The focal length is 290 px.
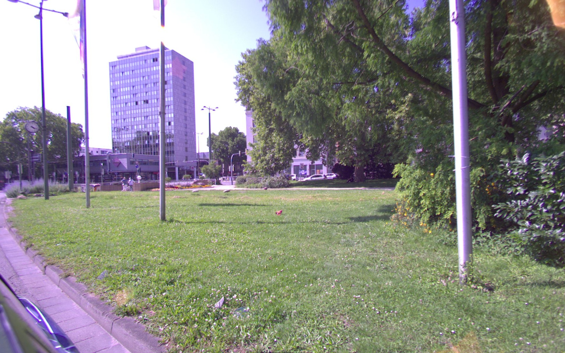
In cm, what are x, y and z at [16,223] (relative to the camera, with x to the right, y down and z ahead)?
(-857, 153, 963)

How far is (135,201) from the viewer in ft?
49.3

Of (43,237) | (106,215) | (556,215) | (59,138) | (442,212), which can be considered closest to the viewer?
(556,215)

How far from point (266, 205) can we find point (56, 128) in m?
91.4

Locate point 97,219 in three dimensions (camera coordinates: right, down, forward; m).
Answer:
(-5.76, 1.37, 9.35)

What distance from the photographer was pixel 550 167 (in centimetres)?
388

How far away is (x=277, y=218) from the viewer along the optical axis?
8.48 metres

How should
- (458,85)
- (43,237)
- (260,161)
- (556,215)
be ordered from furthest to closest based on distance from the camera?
(260,161), (43,237), (556,215), (458,85)

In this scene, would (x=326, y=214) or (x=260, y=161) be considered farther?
(x=260, y=161)

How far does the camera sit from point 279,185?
99.1 ft

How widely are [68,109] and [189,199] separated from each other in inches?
877

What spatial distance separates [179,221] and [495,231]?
749cm

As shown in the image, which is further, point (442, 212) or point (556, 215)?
point (442, 212)

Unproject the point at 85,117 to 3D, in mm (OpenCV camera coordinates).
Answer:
(-8505, -2491, 12961)

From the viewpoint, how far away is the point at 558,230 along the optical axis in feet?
12.3

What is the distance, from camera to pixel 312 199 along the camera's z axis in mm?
14427

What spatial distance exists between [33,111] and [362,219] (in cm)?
9809

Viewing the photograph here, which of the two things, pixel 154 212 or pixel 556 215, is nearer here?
pixel 556 215

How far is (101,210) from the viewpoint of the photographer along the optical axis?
12.1m

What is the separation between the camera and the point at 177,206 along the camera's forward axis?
12284 millimetres

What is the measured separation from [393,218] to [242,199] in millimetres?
8824

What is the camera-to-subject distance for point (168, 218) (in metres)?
8.89

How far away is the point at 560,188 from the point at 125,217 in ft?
34.9
